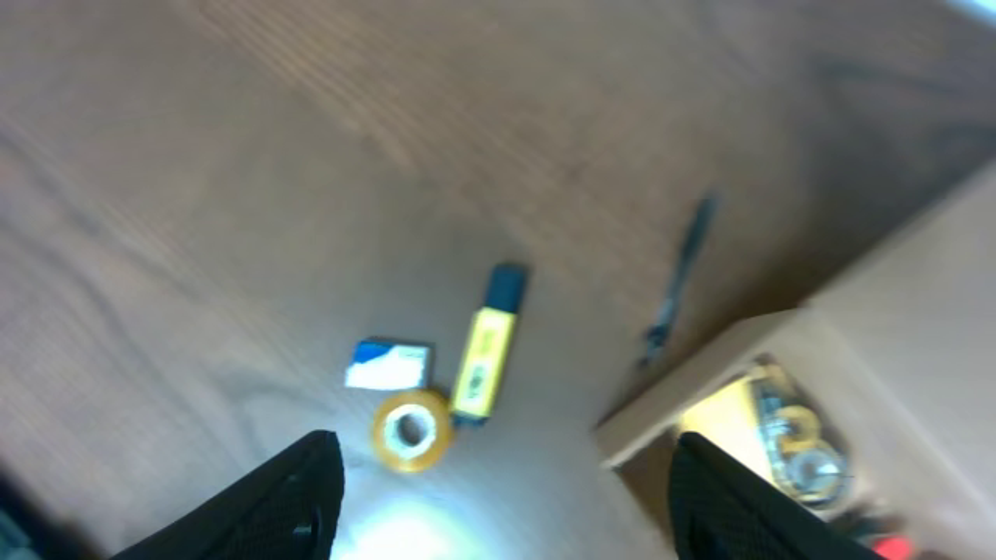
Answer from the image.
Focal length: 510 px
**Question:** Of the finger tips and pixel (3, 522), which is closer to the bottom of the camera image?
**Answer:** pixel (3, 522)

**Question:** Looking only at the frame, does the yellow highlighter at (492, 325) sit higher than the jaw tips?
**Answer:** yes

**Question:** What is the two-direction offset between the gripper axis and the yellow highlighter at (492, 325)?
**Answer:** 6 mm to the left; 115 mm down

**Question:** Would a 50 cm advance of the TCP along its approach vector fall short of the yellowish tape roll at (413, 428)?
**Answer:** no

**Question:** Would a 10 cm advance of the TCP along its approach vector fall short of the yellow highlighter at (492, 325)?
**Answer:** yes

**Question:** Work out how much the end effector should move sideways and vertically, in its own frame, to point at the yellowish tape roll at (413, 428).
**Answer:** 63 mm to the left; 181 mm down

